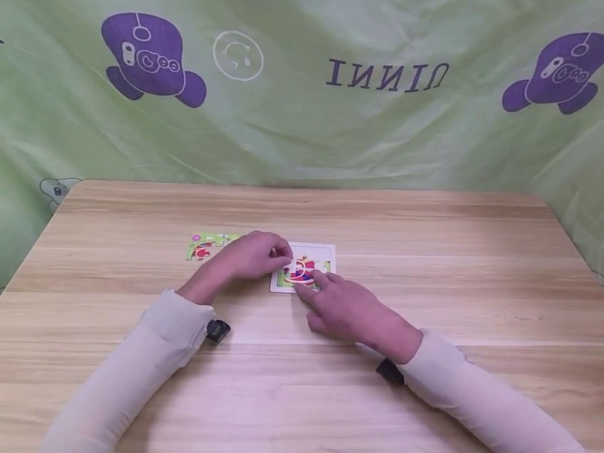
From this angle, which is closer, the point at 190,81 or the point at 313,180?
the point at 190,81

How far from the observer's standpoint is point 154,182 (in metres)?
0.660

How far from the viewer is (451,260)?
1.887 ft

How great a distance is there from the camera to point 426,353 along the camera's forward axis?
36.6 cm

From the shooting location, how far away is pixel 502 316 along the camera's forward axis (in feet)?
1.673

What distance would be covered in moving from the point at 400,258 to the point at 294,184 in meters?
0.274

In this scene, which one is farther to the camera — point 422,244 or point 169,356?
point 422,244

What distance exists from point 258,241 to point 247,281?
11.6 centimetres

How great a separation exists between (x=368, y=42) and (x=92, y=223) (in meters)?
0.580

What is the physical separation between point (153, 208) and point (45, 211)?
238 mm

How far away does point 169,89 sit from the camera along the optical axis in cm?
46.3

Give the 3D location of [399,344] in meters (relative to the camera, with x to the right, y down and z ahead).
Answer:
(0.114, 0.153, 0.370)

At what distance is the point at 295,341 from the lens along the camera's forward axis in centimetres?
47.1

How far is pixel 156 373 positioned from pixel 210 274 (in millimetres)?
136

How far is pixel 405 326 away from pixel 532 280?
0.331 m

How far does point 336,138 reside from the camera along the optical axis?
1.800 feet

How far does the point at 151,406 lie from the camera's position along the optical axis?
41.2 centimetres

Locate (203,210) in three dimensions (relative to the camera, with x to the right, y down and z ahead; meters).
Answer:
(-0.197, -0.036, 0.623)

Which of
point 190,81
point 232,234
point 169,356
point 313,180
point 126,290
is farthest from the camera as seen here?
point 313,180

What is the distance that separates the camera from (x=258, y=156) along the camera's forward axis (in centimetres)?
58.6

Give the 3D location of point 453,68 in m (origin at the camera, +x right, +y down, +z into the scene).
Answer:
(0.224, -0.259, 0.459)

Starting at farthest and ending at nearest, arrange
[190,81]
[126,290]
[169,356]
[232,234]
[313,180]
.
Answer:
[313,180] > [232,234] > [126,290] > [190,81] > [169,356]

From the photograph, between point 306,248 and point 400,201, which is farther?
point 400,201
